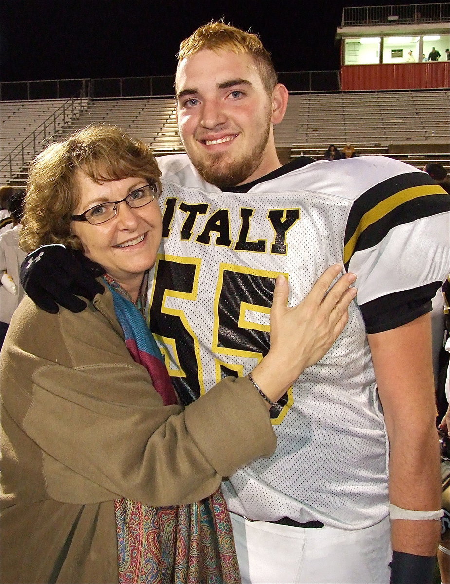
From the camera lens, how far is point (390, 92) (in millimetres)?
15578

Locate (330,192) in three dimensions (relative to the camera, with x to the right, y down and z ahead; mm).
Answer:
(258, -244, 1273)

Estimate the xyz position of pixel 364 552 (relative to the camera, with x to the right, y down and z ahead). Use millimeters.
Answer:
(362, 676, 1349)

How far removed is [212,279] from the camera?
1.36m

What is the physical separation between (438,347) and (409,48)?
15.3m

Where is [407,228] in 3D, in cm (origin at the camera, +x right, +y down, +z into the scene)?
(42, -14, 119)

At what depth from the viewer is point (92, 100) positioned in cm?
1605

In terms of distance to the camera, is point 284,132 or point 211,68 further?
point 284,132

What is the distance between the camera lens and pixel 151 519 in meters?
1.25

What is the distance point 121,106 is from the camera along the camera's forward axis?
15.8m

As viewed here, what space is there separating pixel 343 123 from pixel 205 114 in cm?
1363

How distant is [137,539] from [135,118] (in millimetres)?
15229

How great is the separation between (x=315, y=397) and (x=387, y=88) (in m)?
16.6

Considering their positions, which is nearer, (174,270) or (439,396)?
(174,270)

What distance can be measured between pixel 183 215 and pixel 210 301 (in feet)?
0.92

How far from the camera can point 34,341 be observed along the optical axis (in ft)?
3.85

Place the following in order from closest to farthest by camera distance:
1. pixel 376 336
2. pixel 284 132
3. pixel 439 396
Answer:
pixel 376 336, pixel 439 396, pixel 284 132

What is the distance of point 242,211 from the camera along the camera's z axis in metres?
1.37

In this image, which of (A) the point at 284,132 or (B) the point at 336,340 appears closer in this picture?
(B) the point at 336,340

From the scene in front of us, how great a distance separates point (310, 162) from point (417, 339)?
1.77 feet

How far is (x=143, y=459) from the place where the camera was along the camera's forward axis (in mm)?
1103

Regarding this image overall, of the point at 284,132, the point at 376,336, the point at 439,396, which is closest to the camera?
the point at 376,336

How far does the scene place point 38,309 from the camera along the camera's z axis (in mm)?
1210
